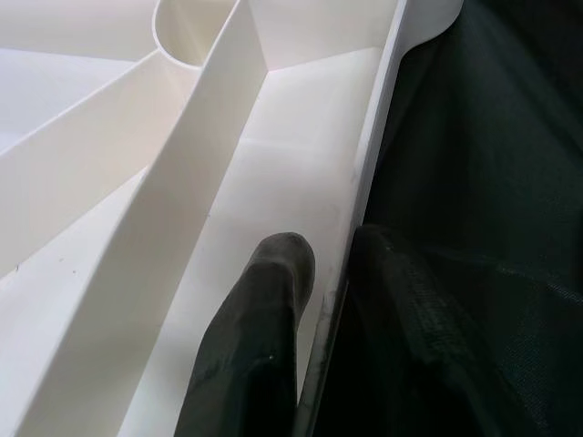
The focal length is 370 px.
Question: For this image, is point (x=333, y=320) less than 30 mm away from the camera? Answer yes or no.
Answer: No

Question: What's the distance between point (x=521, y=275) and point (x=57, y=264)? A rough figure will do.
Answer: 184 mm

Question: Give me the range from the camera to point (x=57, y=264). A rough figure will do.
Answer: Its depth is about 165 mm.

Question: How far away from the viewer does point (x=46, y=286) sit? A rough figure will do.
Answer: 161 mm from the camera.

